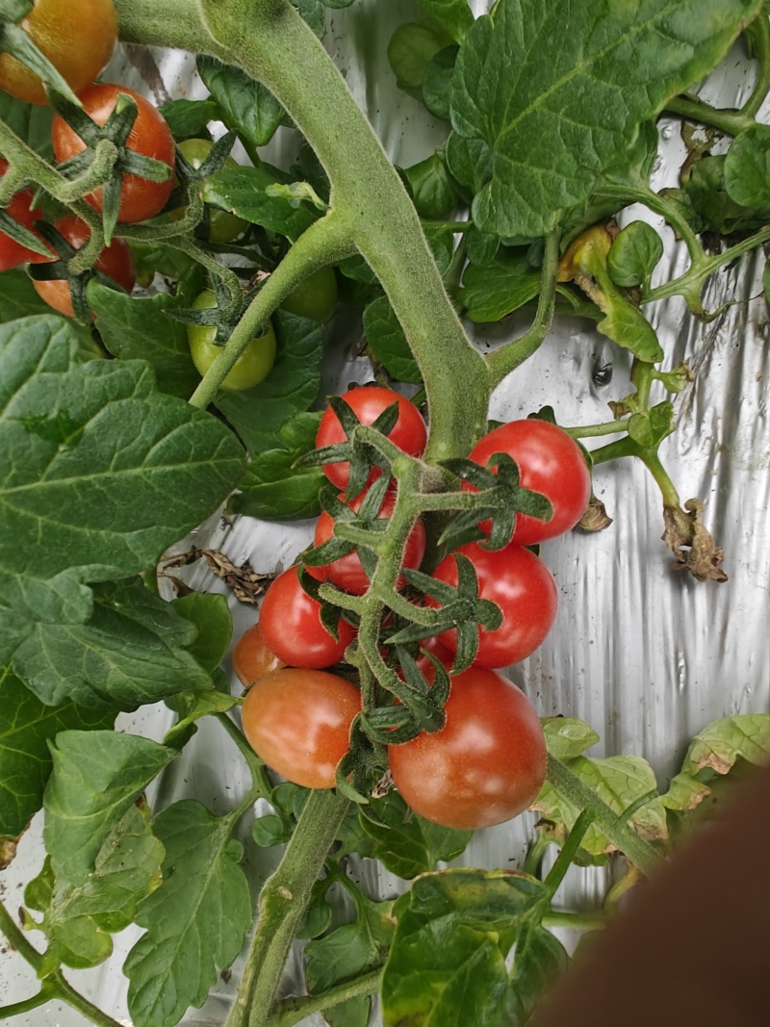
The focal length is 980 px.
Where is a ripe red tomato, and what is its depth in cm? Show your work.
Position in the image: (474, 755)
Opposite edges: (425, 816), (524, 695)
Span in the image = √((524 - 425)² + (816 - 695)²) = 156 px
Physical span ≈ 3.3 cm
Distance = focal length × physical span / span in the image = 980 × 3.3 / 156 = 20.7 cm
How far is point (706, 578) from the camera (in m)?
0.273
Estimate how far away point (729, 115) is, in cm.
26.2
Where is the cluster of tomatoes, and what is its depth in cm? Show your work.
Position in the image: (479, 695)
Opposite edges: (332, 784), (520, 422)
Span in the image = √((520 - 332)² + (784 - 422)²) = 408 px
Physical span ≈ 8.8 cm
Distance = focal length × physical span / span in the image = 980 × 8.8 / 408 = 21.1 cm
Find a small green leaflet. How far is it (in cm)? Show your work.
Position in the image: (92, 793)
Opposite edges: (54, 871), (125, 735)
Span in the image = √((125 - 54)² + (871 - 735)²) = 153 px
Physical span ≈ 3.5 cm
Distance = focal length × physical span / span in the image = 980 × 3.5 / 153 = 22.4 cm
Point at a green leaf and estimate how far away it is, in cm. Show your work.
Position in the image: (112, 653)
Opposite edges: (13, 664), (194, 640)
Span in the image = √((194 - 13)² + (664 - 640)²) = 183 px
Physical span ≈ 4.0 cm
Distance = focal length × physical span / span in the image = 980 × 4.0 / 183 = 21.4 cm
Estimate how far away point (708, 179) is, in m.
0.263
